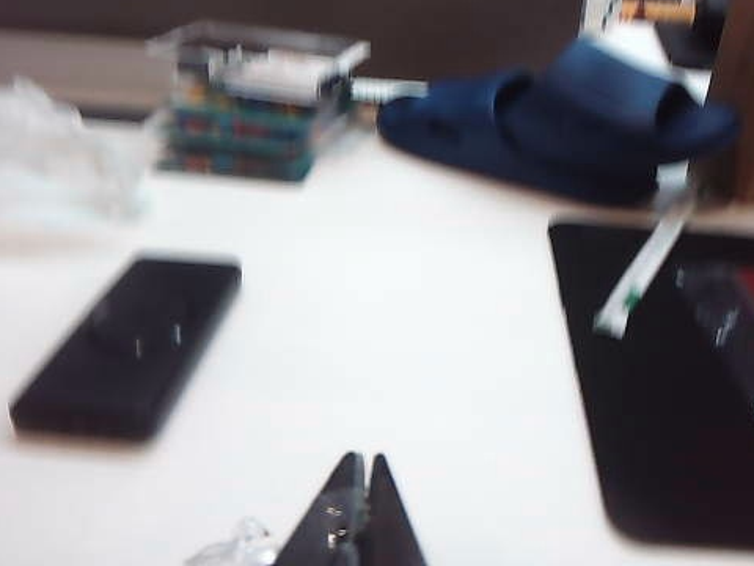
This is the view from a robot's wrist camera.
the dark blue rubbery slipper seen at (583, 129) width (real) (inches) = 4.9
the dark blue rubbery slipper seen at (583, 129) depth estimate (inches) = 22.3
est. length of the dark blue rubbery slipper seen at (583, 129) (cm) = 25.9
